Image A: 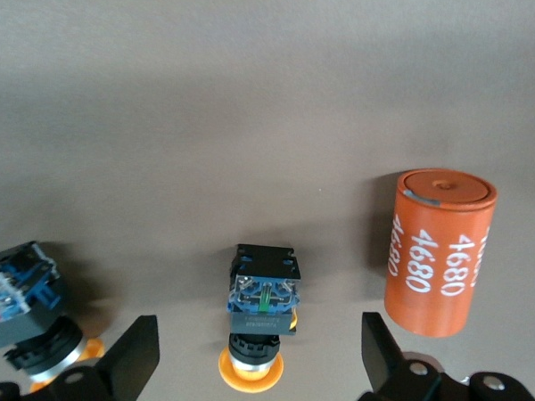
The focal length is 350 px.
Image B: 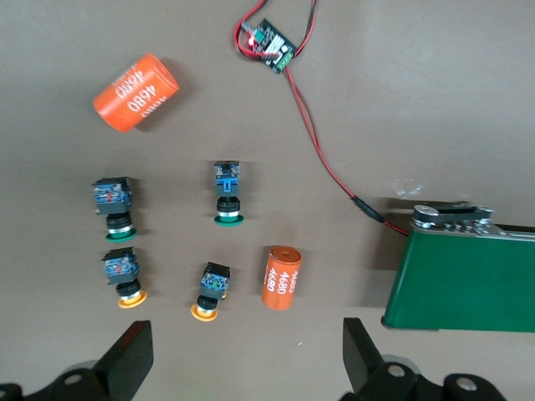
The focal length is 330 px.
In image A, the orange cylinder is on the right.
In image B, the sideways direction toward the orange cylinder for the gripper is left.
